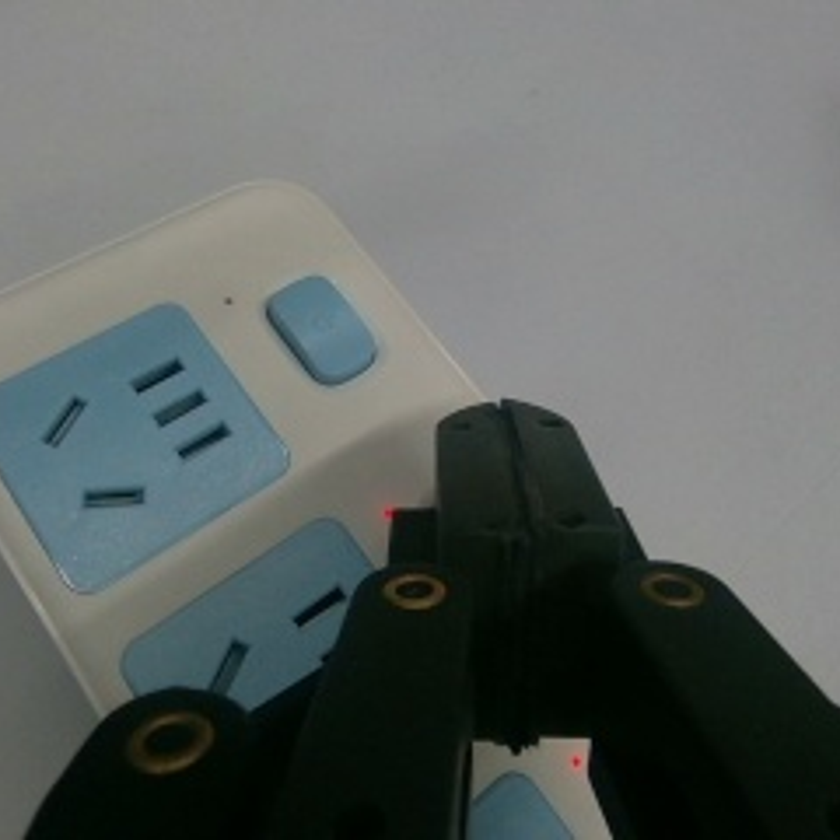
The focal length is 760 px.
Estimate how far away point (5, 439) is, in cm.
10.4
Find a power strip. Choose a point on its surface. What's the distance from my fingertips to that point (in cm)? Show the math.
Where the fingertips would meet: pixel (492, 470), depth ≈ 11.4 cm
Power strip: pixel (187, 397), depth ≈ 11.1 cm
Forward = object depth - fingertip depth = 11.1 - 11.4 = -0.3 cm
Right of the fingertips ≈ -4.5 cm
Down from the fingertips ≈ -1.1 cm
Total distance = √(forward² + right² + down²) = √((-0.3)² + (-4.5)² + (-1.1)²) = 4.6 cm
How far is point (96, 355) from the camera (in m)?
0.11
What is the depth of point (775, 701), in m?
0.06
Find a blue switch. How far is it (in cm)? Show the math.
Location: (320, 327)
Edge pixels: (290, 287), (355, 374)
Apparent size = √((355 - 290)² + (374 - 287)²) = 109 px
Actual size ≈ 1.8 cm
Distance from the camera = focal length · actual size / apparent size = 760 · 1.8 / 109 = 12.6 cm
